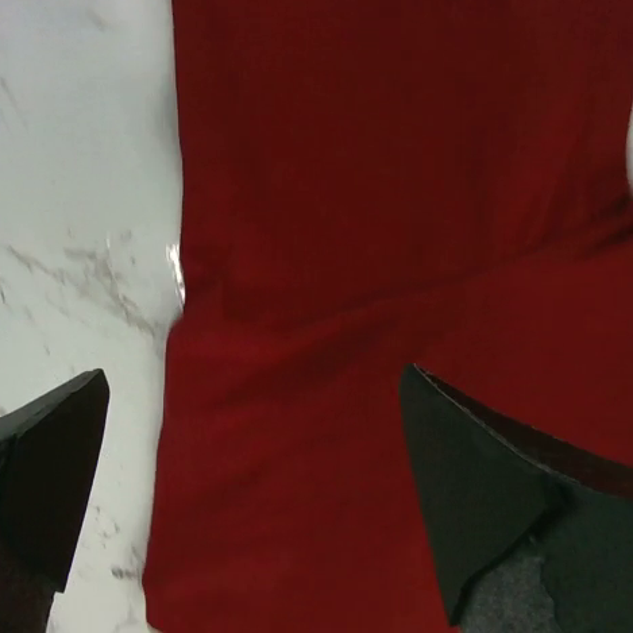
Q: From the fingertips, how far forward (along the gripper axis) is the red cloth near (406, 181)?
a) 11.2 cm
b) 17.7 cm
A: a
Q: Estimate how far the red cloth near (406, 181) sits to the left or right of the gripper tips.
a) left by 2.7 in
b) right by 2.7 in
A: b
